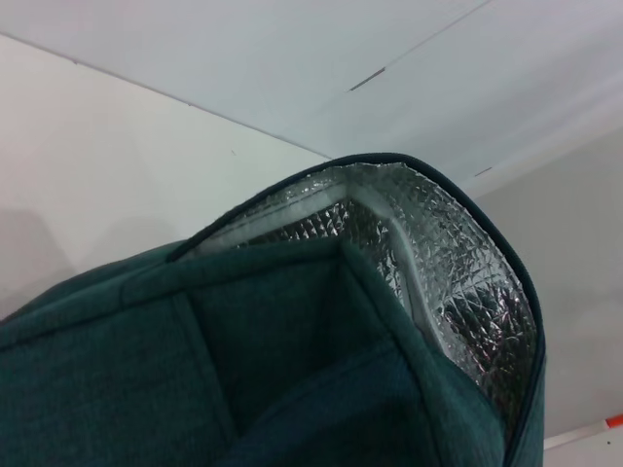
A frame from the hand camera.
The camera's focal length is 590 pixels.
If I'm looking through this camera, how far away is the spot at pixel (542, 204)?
142.0 centimetres.

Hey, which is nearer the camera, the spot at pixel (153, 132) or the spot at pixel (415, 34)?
The spot at pixel (153, 132).

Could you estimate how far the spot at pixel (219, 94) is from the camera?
54.0 centimetres.

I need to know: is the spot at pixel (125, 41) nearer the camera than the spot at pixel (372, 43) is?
Yes.

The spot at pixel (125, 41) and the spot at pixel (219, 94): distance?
13.1 centimetres.

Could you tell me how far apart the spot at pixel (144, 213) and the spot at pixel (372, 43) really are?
27.6 centimetres.

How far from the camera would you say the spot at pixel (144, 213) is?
41.7 centimetres.

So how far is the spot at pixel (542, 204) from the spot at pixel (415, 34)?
97.3 centimetres.

